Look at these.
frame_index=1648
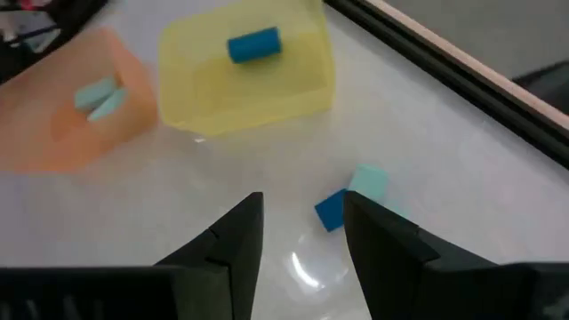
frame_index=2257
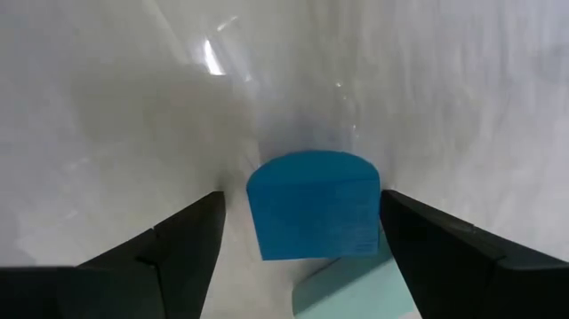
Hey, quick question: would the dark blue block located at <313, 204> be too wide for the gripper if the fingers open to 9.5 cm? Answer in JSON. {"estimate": false}
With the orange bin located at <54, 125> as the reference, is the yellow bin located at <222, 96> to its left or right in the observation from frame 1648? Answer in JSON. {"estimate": "right"}
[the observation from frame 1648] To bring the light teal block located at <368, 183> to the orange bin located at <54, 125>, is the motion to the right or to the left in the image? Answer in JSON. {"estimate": "left"}
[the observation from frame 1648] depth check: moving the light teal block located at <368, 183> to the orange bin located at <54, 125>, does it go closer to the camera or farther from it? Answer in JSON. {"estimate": "farther"}
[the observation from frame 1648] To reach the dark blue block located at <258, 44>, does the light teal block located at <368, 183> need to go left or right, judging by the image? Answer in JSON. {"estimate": "left"}
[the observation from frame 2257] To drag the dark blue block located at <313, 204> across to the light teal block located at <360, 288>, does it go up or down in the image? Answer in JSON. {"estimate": "down"}
